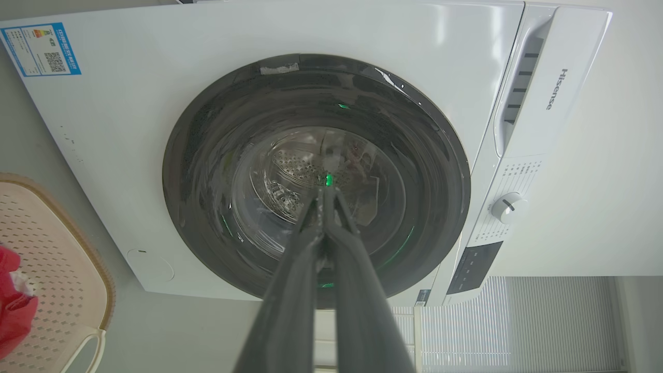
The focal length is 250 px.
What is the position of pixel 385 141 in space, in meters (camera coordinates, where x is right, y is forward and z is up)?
(0.079, 0.364, 0.052)

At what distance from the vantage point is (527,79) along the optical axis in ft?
1.129

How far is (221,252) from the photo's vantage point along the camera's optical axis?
47.9 cm

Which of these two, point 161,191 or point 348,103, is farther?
point 161,191

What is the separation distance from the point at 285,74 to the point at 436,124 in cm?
20.5

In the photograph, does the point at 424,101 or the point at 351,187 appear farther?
the point at 351,187

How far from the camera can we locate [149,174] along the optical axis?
44.5 cm

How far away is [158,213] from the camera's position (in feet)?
1.607

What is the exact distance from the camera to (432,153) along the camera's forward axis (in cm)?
35.8

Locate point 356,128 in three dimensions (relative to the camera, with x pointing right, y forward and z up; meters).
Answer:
(0.037, 0.359, 0.070)

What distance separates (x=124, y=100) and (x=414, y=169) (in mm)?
455

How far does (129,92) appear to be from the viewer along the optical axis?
14.74 inches

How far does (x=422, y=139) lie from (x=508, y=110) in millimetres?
146

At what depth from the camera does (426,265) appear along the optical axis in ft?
1.505

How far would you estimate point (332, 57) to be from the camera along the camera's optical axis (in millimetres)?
317

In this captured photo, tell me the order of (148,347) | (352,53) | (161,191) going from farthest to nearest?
(148,347) → (161,191) → (352,53)

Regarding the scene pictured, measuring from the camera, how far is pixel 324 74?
1.025ft

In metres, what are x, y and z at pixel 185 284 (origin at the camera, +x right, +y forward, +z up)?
(-0.342, 0.592, -0.252)

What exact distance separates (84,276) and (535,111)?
2.442ft

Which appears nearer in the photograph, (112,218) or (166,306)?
(112,218)

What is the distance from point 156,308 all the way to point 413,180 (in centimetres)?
76.8

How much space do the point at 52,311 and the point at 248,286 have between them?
316 mm

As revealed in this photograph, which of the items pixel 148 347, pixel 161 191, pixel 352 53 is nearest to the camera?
pixel 352 53
